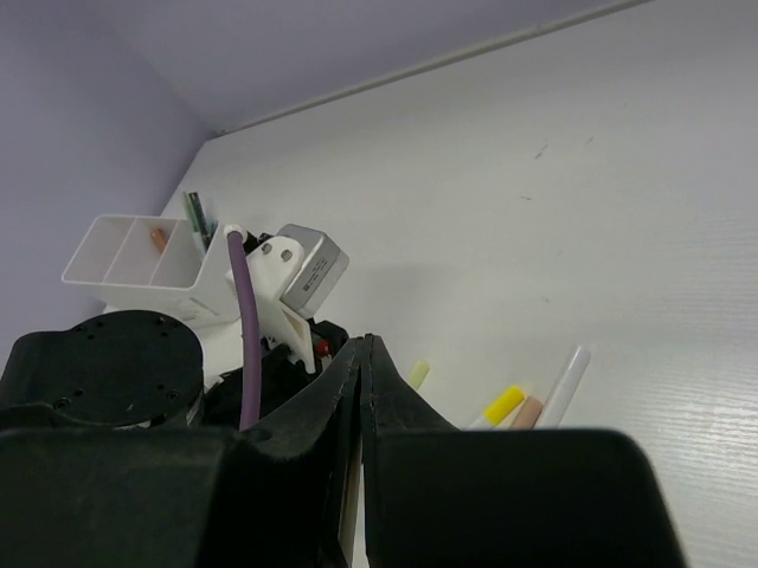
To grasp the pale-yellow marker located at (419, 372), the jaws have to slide right.
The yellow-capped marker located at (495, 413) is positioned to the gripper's right.
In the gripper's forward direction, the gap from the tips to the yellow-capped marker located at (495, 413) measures 5.5 cm.
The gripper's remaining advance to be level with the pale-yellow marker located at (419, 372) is 10.4 cm.
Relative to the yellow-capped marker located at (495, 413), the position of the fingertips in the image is higher.
